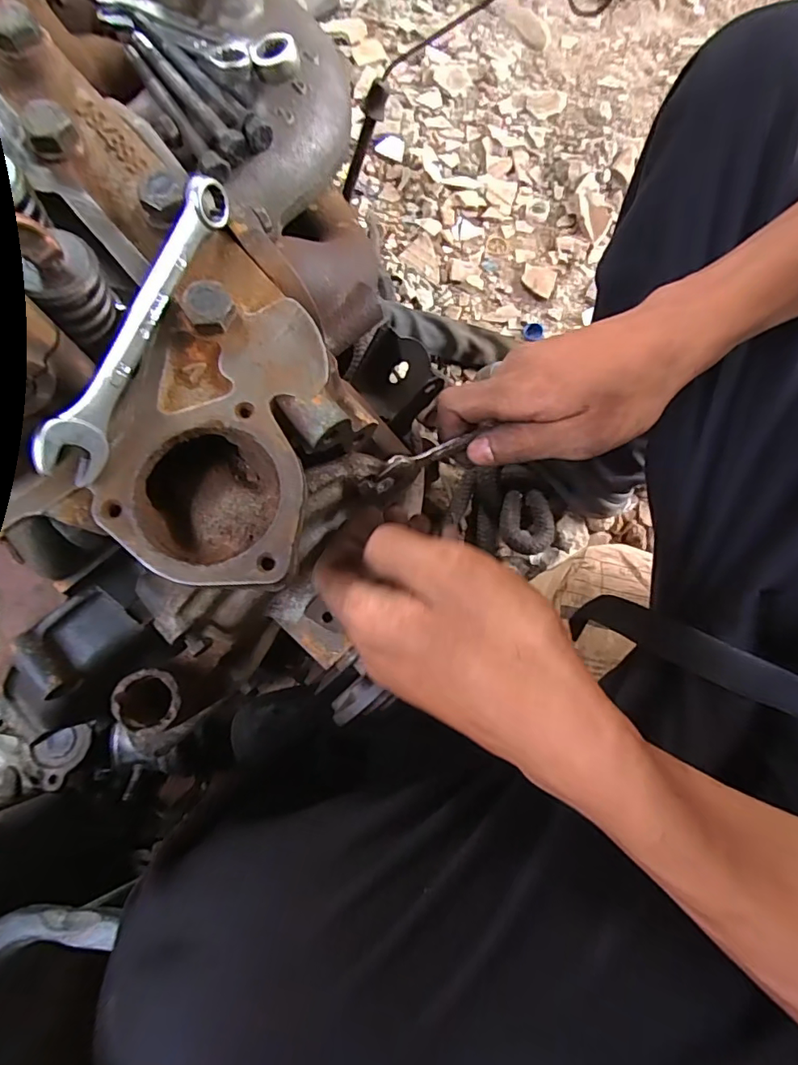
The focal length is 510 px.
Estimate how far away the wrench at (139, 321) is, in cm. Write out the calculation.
Edge pixels: (198, 176), (49, 474)
Real size parallel to the image plane ≈ 13.0 cm
Size in the image = sqrt((198 - 49)^2 + (474 - 176)^2) = 333 px
Distance = focal length * real size / size in the image = 510 * 13.0 / 333 = 19.9 cm
